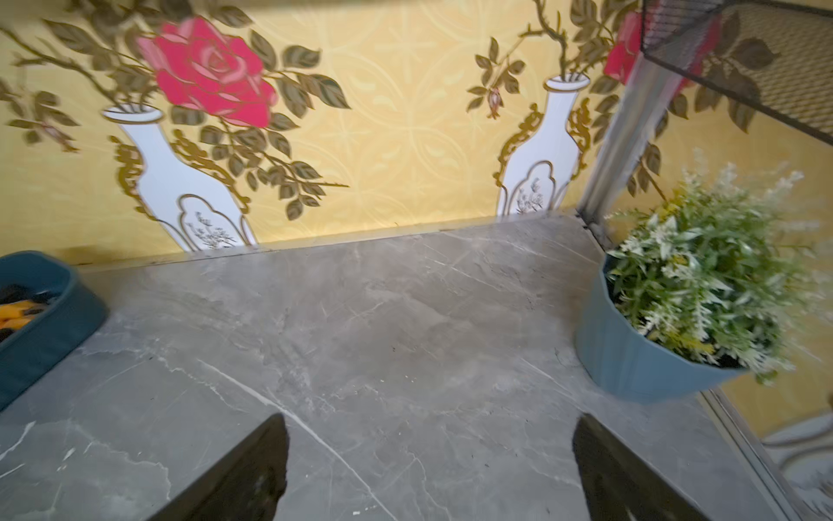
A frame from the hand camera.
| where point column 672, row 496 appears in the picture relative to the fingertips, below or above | Below. |
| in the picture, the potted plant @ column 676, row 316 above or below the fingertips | Above. |
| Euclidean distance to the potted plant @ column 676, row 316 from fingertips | 224mm. |
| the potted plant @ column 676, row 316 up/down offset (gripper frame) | Down by 43mm. |
